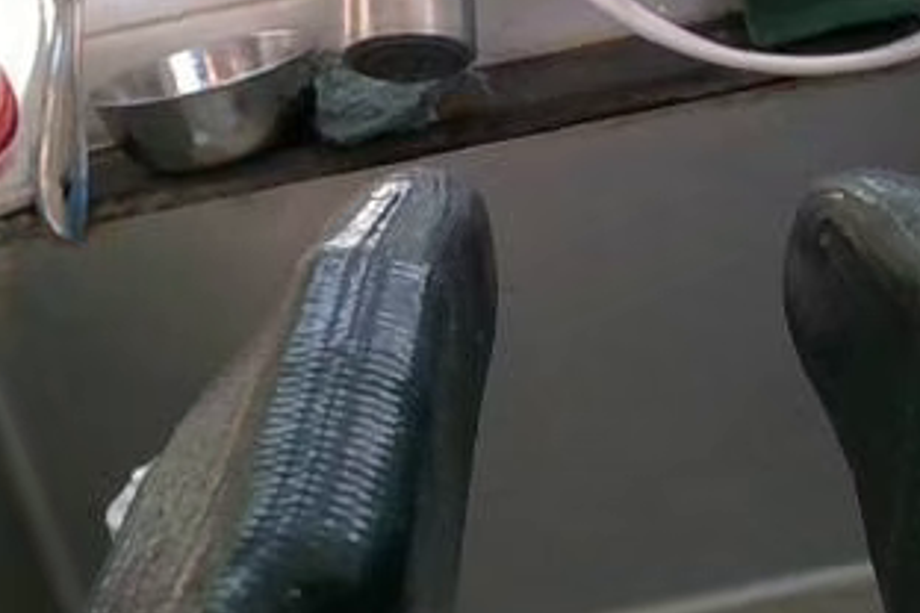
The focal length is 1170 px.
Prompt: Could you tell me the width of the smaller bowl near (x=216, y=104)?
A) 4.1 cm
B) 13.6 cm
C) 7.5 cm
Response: C)

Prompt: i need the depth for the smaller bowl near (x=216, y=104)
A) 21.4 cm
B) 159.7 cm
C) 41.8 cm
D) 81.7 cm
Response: C)

